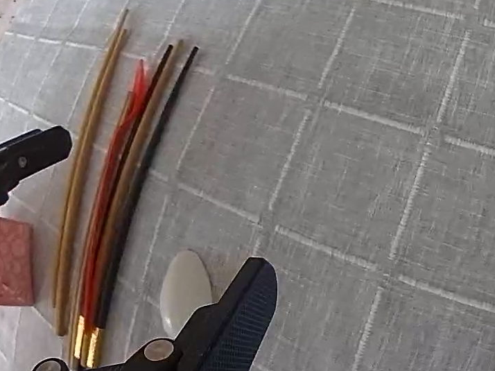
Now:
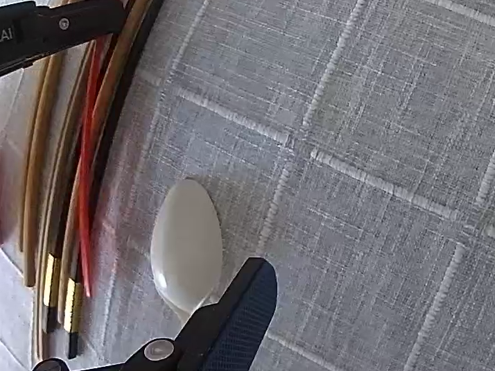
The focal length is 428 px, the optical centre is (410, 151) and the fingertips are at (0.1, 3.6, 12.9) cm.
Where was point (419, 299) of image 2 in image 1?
[354, 330]
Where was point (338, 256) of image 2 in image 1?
[296, 300]
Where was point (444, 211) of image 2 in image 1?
[367, 265]
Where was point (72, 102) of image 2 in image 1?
[97, 192]
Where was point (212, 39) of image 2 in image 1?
[204, 147]
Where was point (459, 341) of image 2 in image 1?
[385, 361]
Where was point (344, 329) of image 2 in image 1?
[302, 355]
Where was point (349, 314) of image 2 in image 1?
[306, 343]
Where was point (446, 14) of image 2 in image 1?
[365, 122]
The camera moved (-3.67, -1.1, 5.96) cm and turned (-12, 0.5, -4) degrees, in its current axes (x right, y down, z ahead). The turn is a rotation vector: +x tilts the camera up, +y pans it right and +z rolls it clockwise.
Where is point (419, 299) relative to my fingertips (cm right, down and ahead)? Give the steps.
In image 1: (354, 330)
Lens distortion: too large to triangulate
Estimated depth ≈ 14.7 cm
Right of the camera ≈ 0.3 cm
Down from the camera ≈ 5.3 cm
Offset = (right, down, depth) - fingertips = (0.3, 5.3, 14.7) - (0.1, 3.6, 12.9) = (0.2, 1.7, 1.8) cm
If I closed now, would that point be between the fingertips? no
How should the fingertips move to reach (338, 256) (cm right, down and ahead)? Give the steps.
In image 1: (296, 300)
Lens distortion: too large to triangulate
Estimated depth ≈ 15.2 cm
Right of the camera ≈ -2.6 cm
Down from the camera ≈ 3.9 cm
Offset = (right, down, depth) - fingertips = (-2.6, 3.9, 15.2) - (0.1, 3.6, 12.9) = (-2.7, 0.3, 2.3) cm
If I closed now, would that point be between the fingertips? no
